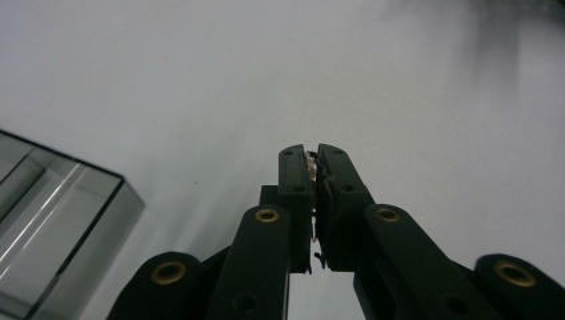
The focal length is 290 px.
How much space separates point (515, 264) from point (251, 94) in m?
0.182

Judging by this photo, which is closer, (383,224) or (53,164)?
(383,224)

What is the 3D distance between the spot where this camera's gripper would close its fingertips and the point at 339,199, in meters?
0.038

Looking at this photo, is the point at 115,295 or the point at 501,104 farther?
the point at 501,104

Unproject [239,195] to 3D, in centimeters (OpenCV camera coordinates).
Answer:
(-2.6, 2.1, 17.4)

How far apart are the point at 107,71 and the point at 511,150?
30.3cm

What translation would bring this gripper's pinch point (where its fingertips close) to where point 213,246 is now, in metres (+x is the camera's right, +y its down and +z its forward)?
(-0.047, 0.040, 0.045)

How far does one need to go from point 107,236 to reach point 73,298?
28 millimetres

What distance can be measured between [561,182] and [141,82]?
0.309m

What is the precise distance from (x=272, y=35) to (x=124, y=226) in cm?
18.4

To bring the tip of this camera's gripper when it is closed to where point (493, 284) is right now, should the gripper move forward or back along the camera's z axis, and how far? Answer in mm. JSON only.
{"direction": "back", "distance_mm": 58}

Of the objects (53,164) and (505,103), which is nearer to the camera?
(53,164)

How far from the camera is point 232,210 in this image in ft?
0.557

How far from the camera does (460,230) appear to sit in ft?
0.592

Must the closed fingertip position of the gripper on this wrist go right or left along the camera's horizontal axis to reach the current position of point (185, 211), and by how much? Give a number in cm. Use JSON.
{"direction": "left", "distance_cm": 6.5}

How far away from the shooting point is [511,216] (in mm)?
189

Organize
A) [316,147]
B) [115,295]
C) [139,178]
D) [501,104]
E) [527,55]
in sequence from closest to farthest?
1. [115,295]
2. [139,178]
3. [316,147]
4. [501,104]
5. [527,55]

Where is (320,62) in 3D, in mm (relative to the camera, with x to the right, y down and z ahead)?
(31, -80, 236)

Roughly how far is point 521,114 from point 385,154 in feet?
0.434

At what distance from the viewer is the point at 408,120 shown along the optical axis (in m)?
0.217

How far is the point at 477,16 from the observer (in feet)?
0.956

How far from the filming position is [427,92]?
0.233 meters

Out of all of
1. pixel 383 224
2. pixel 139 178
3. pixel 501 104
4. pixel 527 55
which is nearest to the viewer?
pixel 383 224

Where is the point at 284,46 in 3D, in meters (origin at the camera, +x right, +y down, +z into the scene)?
(0.001, -0.095, 0.239)

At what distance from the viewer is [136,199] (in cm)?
16.1

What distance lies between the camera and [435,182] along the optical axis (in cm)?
19.5

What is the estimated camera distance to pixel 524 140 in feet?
0.725
